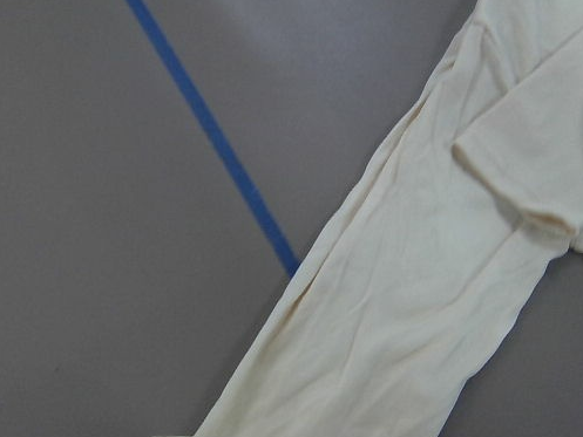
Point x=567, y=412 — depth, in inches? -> I'd say 12.0 inches.
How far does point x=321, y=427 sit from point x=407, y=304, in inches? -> My estimate is 3.4 inches.
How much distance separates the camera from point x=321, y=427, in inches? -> About 11.8 inches.
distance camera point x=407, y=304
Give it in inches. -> It's roughly 12.7 inches from the lens.
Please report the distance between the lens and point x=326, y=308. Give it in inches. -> I'd estimate 12.6 inches.
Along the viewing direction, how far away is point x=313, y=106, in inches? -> It's 14.5 inches away.
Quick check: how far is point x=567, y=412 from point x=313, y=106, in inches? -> Roughly 9.7 inches.
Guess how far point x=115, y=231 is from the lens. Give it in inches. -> 13.3 inches, roughly.
